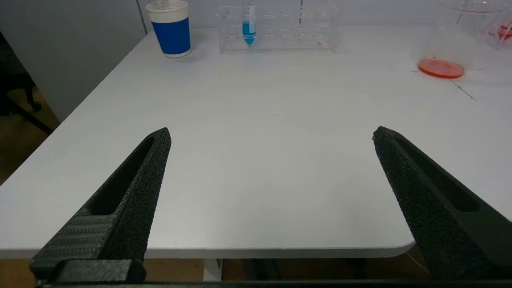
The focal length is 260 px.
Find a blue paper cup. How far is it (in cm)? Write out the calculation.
Pixel: (169, 19)
Edge pixels: (155, 32), (189, 25)
Span in pixels = √((189 - 155)² + (32 - 25)²) = 35 px
Real span ≈ 6.5 cm
Distance from the camera = focal length · real span / span in pixels = 260 · 6.5 / 35 = 48.3 cm
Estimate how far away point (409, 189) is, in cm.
9.4
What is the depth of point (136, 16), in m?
0.686
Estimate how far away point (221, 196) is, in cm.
26.4
